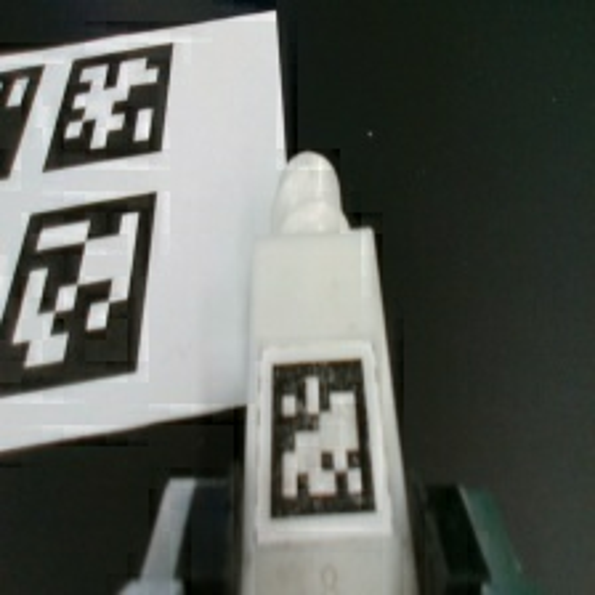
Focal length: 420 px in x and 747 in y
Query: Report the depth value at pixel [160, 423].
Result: Looks like 117 millimeters.
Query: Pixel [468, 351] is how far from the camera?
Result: About 124 millimeters.
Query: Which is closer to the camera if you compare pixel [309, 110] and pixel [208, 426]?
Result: Pixel [208, 426] is in front.
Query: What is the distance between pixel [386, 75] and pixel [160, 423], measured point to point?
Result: Estimated: 125 millimeters.
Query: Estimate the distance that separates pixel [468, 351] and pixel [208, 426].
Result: Roughly 76 millimeters.
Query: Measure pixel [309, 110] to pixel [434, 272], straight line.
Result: Looks like 68 millimeters.
